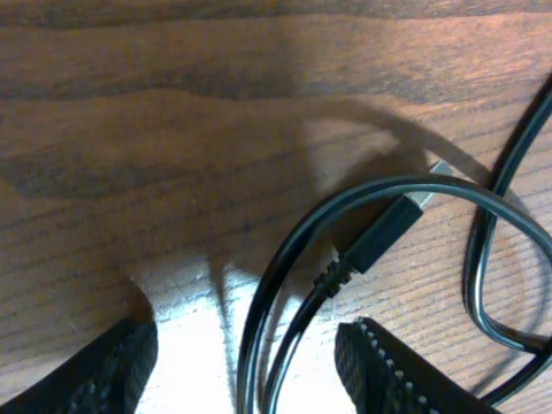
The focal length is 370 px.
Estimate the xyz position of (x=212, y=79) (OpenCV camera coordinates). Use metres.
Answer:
(-0.014, -0.028, 0.082)

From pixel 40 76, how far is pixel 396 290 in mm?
106

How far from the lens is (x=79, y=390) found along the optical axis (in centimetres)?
6.0

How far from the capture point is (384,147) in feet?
0.32

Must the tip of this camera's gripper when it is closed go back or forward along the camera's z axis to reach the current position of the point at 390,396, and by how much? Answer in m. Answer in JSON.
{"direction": "back", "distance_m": 0.020}

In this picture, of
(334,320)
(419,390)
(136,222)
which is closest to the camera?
(419,390)

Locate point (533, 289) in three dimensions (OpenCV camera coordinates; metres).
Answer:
(0.085, 0.027, 0.130)

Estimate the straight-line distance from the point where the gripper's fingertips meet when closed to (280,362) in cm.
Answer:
1.6

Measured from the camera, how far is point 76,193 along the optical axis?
0.262 feet

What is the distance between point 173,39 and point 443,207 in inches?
3.32

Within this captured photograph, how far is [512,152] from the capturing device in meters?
0.11

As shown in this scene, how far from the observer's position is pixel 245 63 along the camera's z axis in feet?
0.27

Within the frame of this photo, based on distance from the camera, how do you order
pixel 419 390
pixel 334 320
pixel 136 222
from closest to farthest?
pixel 419 390 < pixel 136 222 < pixel 334 320

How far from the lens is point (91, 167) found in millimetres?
79

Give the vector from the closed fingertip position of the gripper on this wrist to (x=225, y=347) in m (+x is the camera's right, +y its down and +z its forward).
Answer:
(-0.006, 0.005, 0.007)

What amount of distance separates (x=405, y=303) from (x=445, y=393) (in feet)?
0.18

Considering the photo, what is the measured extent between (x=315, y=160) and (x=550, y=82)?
0.233 ft

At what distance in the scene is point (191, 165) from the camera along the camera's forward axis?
0.09m

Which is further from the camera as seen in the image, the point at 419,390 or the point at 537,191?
the point at 537,191

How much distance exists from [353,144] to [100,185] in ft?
0.20

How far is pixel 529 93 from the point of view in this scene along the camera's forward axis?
107 millimetres

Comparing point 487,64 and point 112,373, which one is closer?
point 112,373

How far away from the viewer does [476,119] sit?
0.10 meters

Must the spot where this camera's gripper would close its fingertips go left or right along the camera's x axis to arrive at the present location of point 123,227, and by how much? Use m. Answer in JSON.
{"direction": "left", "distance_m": 0.027}

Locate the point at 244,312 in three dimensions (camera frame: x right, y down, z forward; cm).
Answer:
(-0.9, 2.8, 10.1)

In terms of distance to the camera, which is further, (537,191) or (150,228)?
(537,191)

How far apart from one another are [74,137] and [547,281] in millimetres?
150
